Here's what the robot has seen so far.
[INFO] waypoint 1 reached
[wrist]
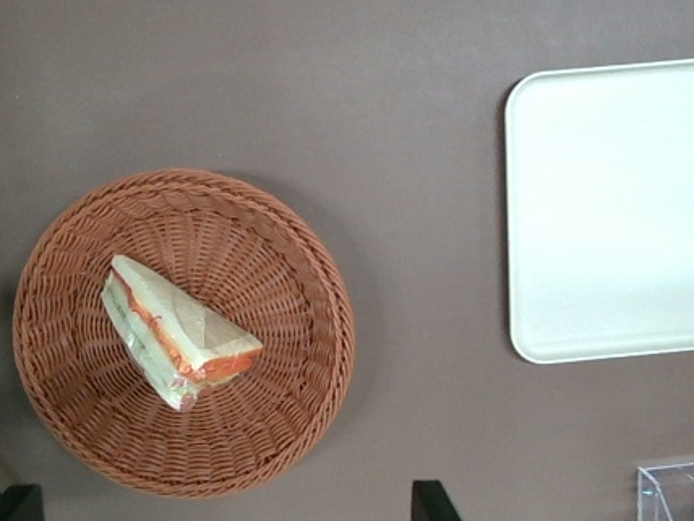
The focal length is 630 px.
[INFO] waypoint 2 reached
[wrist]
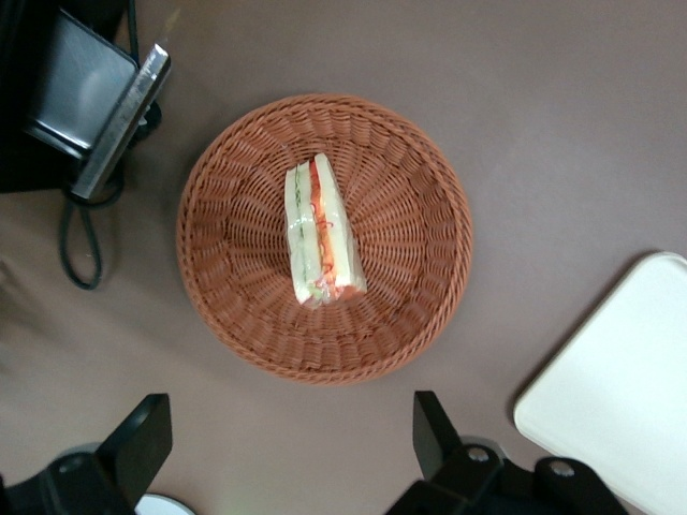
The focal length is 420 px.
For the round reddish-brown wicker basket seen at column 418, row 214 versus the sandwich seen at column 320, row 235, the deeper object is the round reddish-brown wicker basket.
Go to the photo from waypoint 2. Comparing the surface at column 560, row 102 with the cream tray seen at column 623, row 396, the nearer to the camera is the surface at column 560, row 102.
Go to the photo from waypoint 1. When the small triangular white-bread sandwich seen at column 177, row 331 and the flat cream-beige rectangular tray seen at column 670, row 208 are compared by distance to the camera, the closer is the small triangular white-bread sandwich.
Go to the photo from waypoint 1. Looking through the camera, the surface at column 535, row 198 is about 23.0 in away.
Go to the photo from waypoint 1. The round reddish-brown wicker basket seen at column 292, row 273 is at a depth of 22.3 in.
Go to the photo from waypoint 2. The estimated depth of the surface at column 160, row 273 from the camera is 19.1 in.
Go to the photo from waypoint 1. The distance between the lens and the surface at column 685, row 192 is 23.3 in.
